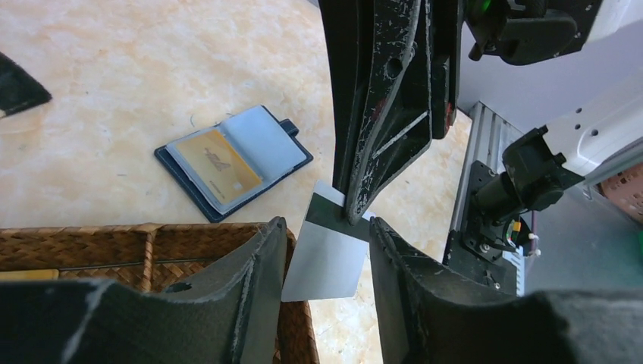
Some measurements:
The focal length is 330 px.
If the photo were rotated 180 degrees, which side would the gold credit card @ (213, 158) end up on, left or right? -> Right.
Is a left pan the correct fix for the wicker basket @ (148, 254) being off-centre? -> Yes.
